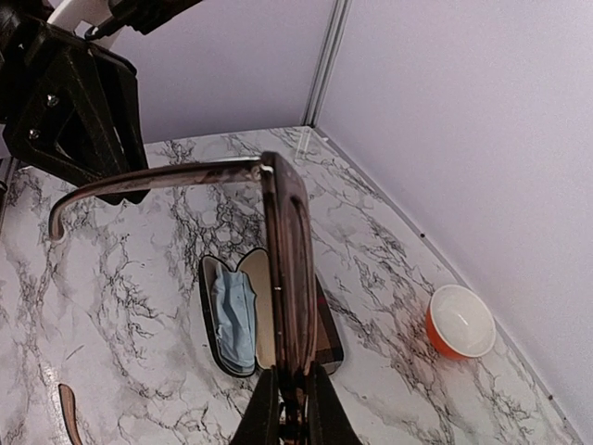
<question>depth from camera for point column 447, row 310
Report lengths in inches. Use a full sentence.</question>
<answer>From where the picture was taken, point column 447, row 310 is about 16.7 inches away.</answer>
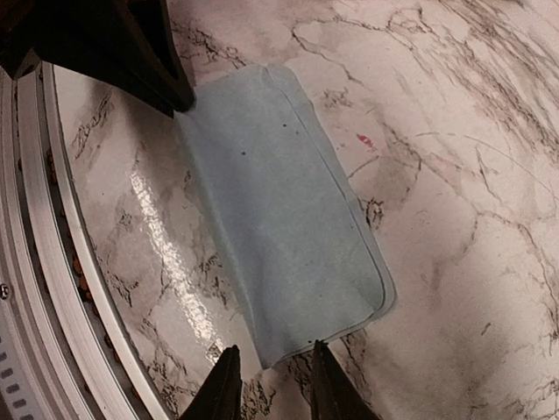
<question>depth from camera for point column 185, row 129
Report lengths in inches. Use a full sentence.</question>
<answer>From where the picture was taken, point column 185, row 129 is about 5.7 inches away.</answer>
